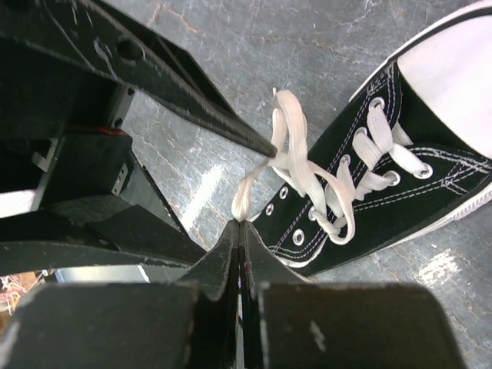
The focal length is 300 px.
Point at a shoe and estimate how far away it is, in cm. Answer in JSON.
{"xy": [398, 168], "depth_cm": 16.0}
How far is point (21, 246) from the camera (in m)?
0.120
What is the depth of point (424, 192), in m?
0.158
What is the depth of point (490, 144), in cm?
13.5
